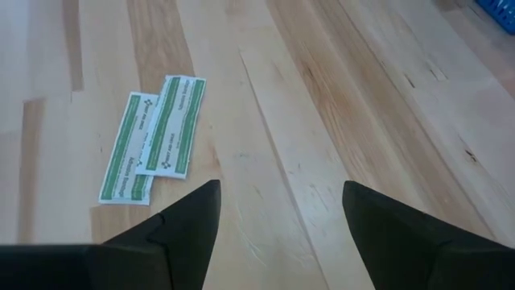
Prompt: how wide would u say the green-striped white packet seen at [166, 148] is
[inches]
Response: ~1.4 inches

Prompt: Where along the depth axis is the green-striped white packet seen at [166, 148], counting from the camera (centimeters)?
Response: ~19.4 centimeters

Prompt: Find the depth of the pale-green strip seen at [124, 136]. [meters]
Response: ~0.197 meters

